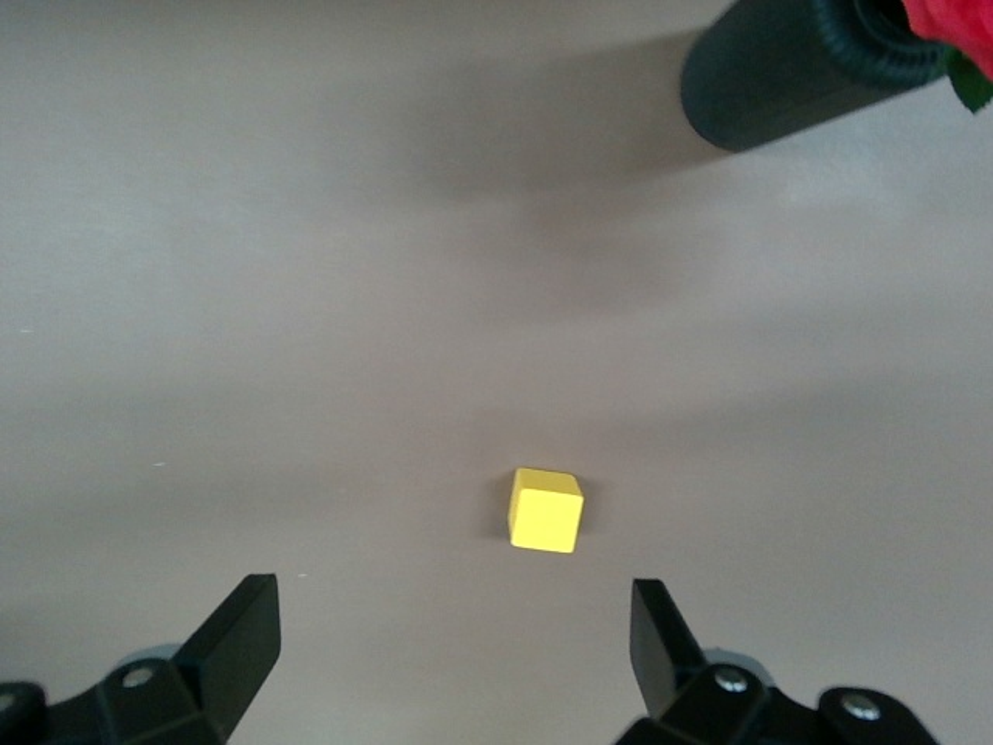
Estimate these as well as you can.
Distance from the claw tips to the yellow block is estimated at 31.1 cm.
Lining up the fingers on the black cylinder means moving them 15.4 cm to the right and 19.8 cm up.
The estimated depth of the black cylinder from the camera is 30.0 cm.
